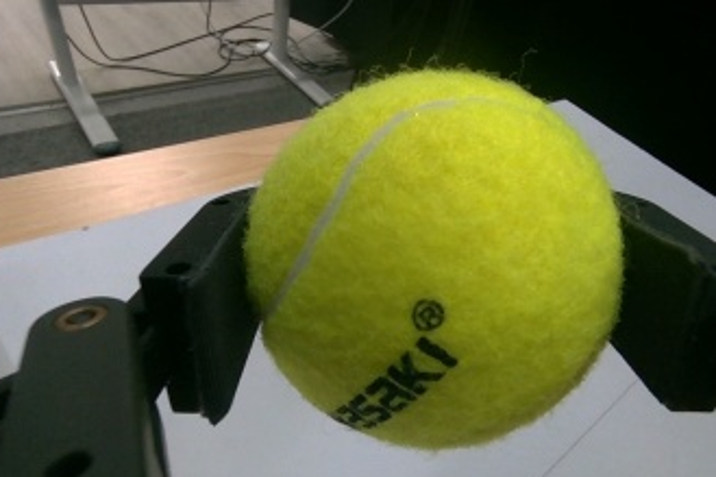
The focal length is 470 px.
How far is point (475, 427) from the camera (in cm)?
8.1
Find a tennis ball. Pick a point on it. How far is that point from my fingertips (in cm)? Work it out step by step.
Where the fingertips would meet: at (414, 241), depth ≈ 10.8 cm
Tennis ball: at (434, 245), depth ≈ 6.9 cm
Forward = object depth - fingertip depth = 6.9 - 10.8 = -3.9 cm
Right of the fingertips ≈ 0.1 cm
Down from the fingertips ≈ 0.2 cm
Straight-line distance = √(forward² + right² + down²) = √((-3.9)² + 0.1² + 0.2²) = 3.9 cm
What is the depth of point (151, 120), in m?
1.612
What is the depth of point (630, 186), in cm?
53.4
